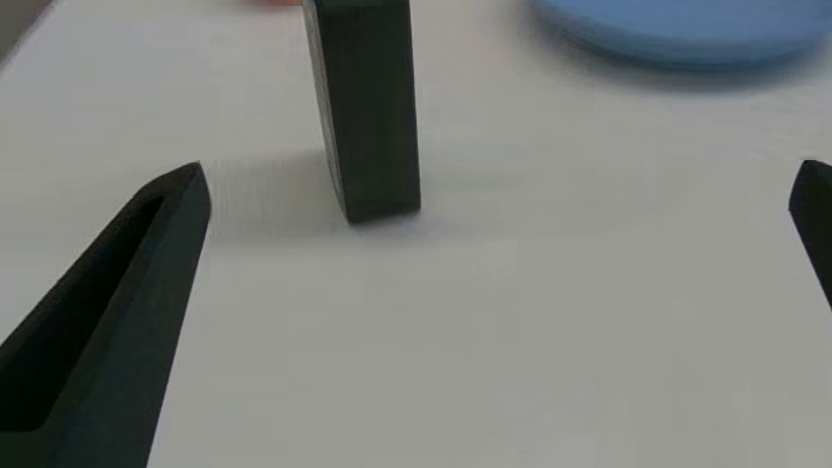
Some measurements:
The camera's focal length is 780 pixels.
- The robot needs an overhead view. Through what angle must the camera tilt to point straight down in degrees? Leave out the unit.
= 50
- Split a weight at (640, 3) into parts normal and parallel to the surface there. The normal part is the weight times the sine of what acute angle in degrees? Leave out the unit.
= 89
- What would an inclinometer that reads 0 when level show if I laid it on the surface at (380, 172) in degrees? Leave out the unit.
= 89
